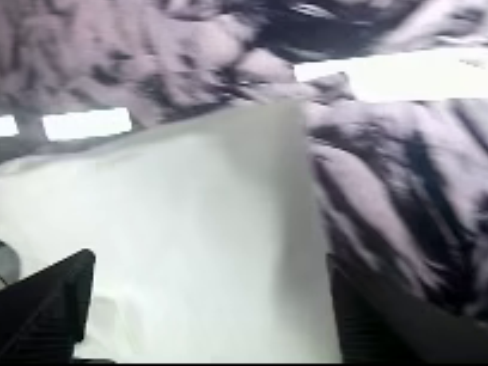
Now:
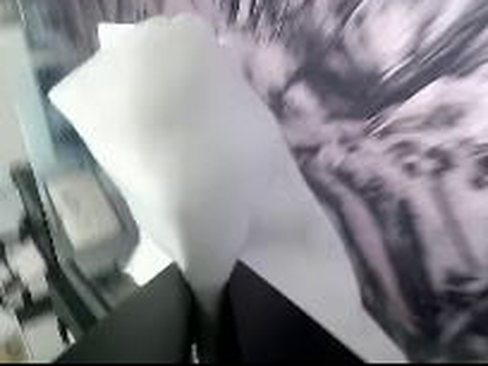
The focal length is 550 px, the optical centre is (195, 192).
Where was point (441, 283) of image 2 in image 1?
[484, 217]
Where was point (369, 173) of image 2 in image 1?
[367, 112]
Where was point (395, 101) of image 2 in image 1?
[393, 8]
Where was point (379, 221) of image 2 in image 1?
[388, 167]
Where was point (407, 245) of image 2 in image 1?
[432, 184]
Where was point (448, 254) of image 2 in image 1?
out of view
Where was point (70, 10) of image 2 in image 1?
out of view
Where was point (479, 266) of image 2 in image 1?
out of view
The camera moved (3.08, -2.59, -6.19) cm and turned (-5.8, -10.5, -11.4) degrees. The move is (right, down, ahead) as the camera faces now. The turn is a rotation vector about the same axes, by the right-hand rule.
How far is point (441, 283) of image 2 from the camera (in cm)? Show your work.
Same point in image 1: (484, 217)
Lens distortion: small
With the camera's turn undone = (484, 217) rotated by (5.8, 10.5, 11.4) degrees = (619, 235)
Disparity in x = 619 - 441 = 178 px
Pixels from centre = 619 - 195 = 424 px
Depth = (focal length * move right - pixels from centre * move ahead) / disparity = (550 * 3.08 - 424 * (-6.19)) / 178 = (1694 - (-2624.56)) / 178 = 4318.56 / 178 = 24.3 cm
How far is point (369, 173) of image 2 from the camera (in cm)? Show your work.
Same point in image 1: (367, 112)
Lens distortion: small
With the camera's turn undone = (367, 112) rotated by (5.8, 10.5, 11.4) degrees = (510, 95)
Disparity in x = 510 - 369 = 141 px
Pixels from centre = 510 - 195 = 315 px
Depth = (focal length * move right - pixels from centre * move ahead) / disparity = (550 * 3.08 - 315 * (-6.19)) / 141 = (1694 - (-1949.85)) / 141 = 3643.85 / 141 = 25.8 cm
